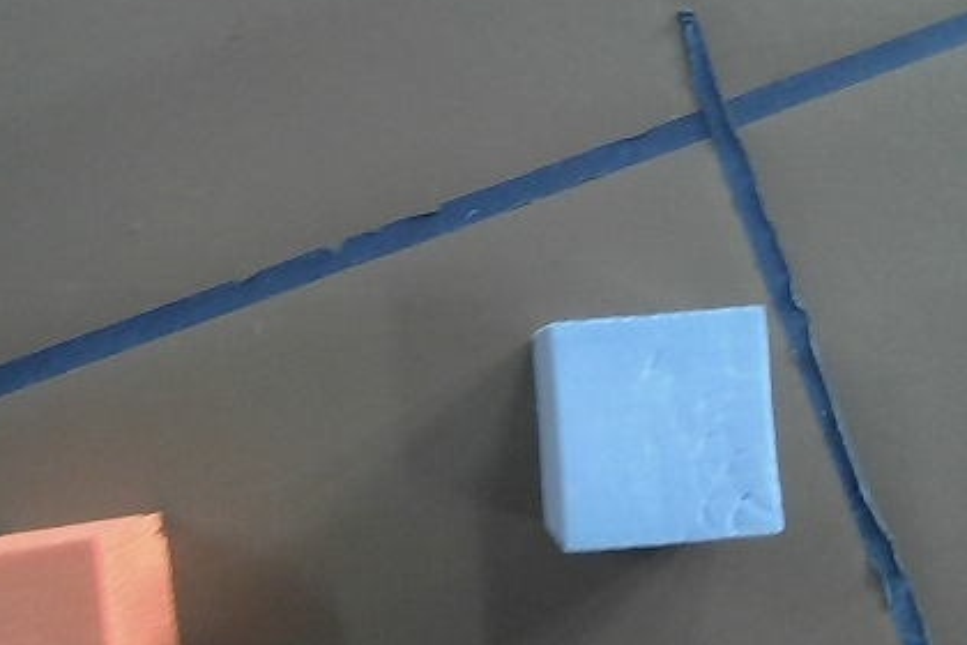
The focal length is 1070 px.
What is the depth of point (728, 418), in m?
0.289
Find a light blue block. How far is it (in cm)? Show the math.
Location: (650, 401)
Edges: (648, 317), (666, 544)
Span in pixels = √((666 - 648)² + (544 - 317)²) = 228 px
Real span ≈ 6.1 cm
Depth = focal length × real span / span in pixels = 1070 × 6.1 / 228 = 28.6 cm
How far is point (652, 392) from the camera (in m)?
0.289
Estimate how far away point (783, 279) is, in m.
0.352
